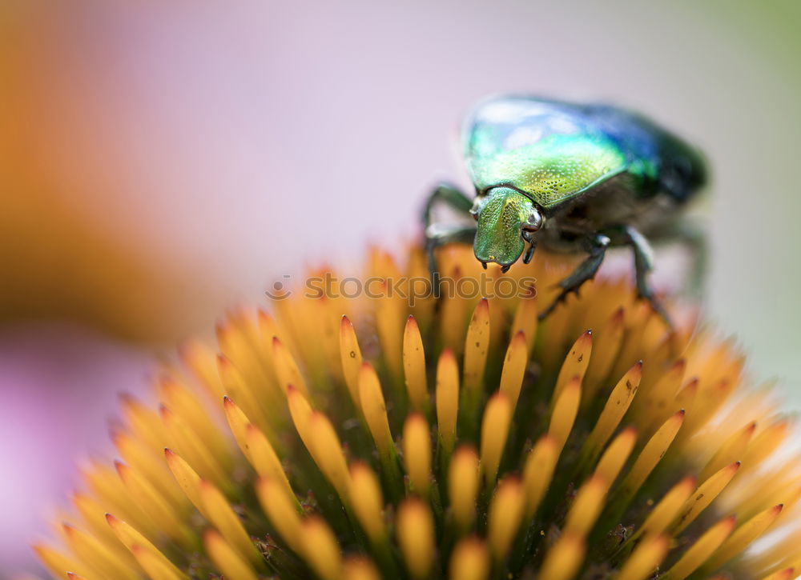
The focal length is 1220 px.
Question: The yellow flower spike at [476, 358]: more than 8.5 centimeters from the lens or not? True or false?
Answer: False.

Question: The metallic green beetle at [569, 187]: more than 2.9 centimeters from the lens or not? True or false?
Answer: True.

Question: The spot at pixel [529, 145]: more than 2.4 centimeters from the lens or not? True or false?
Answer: True.

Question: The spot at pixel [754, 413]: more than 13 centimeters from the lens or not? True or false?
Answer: False.

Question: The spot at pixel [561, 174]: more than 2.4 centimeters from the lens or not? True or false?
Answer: True.

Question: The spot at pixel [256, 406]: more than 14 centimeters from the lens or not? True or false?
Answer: False.

